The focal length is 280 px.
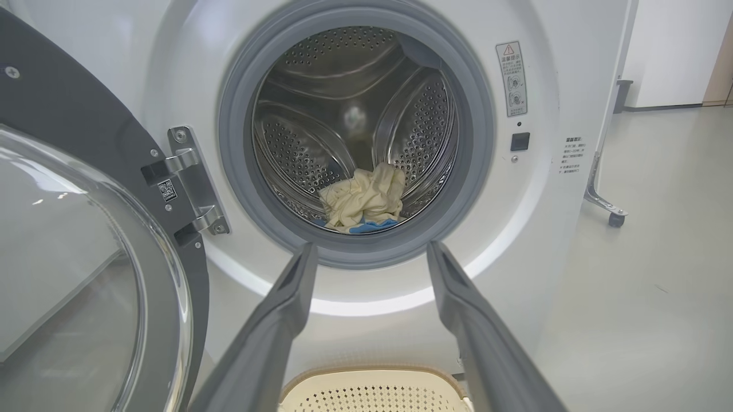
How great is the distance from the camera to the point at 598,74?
301 millimetres

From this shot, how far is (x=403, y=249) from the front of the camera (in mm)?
423

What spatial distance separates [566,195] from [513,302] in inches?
8.04

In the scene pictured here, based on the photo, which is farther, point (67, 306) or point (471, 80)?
point (471, 80)

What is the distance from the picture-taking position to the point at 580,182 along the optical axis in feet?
1.18

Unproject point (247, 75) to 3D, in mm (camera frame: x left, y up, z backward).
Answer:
(129, 154, -294)

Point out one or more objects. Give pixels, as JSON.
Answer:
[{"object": "steel drum", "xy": [306, 153]}]

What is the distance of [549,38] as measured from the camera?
0.936 feet

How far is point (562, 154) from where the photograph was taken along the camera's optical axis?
34.0 cm

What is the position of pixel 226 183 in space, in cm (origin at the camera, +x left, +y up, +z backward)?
(18.2, 4.5, -35.8)

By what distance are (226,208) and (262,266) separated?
0.10 metres

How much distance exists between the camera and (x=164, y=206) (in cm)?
28.7

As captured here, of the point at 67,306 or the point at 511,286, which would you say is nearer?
the point at 67,306

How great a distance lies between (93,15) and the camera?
0.25 metres

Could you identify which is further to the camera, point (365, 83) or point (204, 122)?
point (365, 83)

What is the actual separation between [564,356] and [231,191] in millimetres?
786

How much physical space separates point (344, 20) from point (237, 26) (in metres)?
0.11

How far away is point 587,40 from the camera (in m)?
0.29
